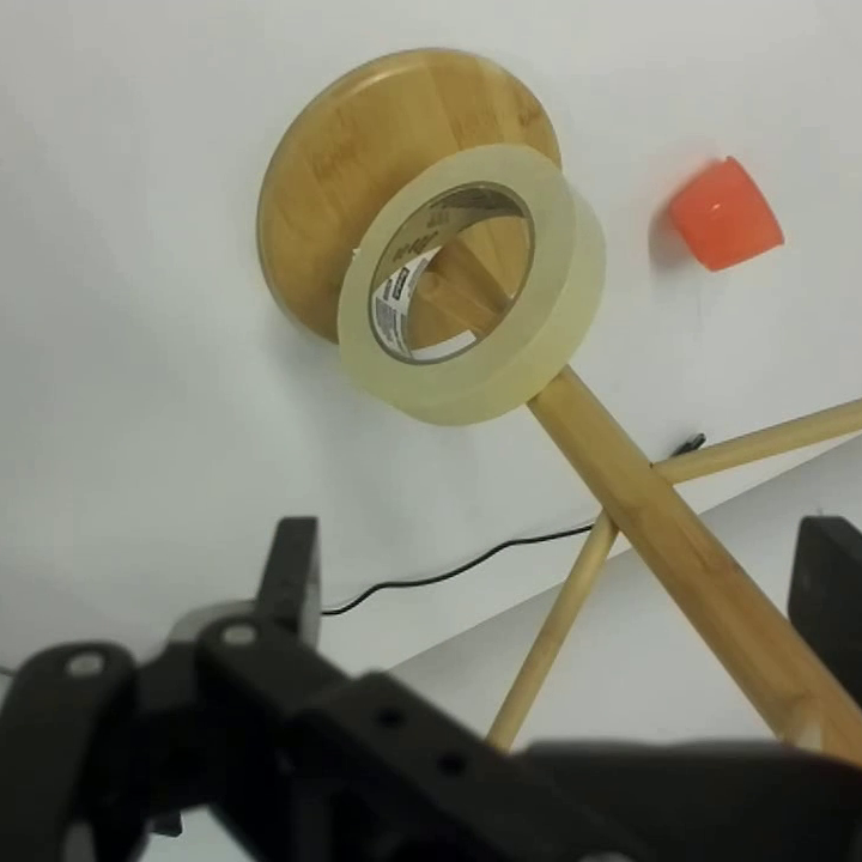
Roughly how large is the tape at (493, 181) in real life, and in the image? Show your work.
Actual size ≈ 11.2 cm
Opposite edges: (403, 411), (545, 158)
Apparent size = √((545 - 403)² + (411 - 158)²) = 290 px
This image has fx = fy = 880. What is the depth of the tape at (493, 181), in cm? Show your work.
Distance = focal length × actual size / apparent size = 880 × 11.2 / 290 = 34.0 cm
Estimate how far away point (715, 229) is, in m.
0.482
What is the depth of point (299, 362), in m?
0.496
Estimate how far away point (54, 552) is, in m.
0.522
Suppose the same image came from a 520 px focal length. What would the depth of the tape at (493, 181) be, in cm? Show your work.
Distance = focal length × actual size / apparent size = 520 × 11.2 / 290 = 20.1 cm
